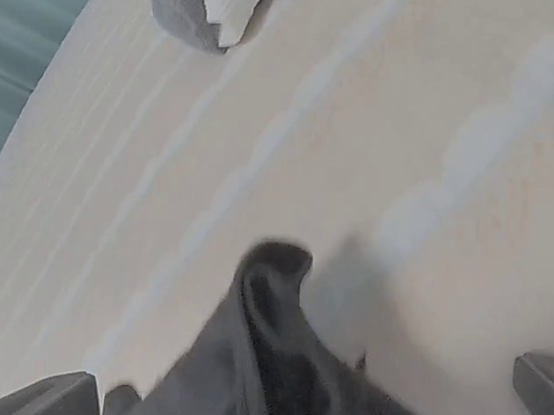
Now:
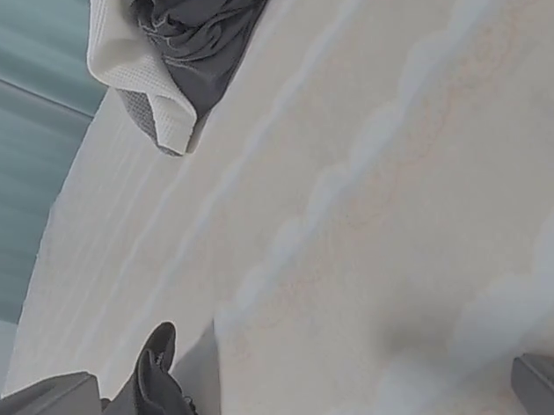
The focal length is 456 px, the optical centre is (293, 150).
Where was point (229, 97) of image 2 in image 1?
out of view
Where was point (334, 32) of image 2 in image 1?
out of view
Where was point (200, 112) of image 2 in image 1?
out of view
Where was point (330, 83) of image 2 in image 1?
out of view
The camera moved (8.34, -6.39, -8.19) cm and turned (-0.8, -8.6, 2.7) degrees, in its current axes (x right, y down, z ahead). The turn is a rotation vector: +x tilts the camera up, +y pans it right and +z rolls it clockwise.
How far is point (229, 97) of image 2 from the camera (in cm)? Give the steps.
Match in image 1: out of view, so can't triangulate
Estimated depth ≈ 30.4 cm
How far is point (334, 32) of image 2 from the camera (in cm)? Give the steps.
Match in image 1: out of view, so can't triangulate
Estimated depth ≈ 21.0 cm
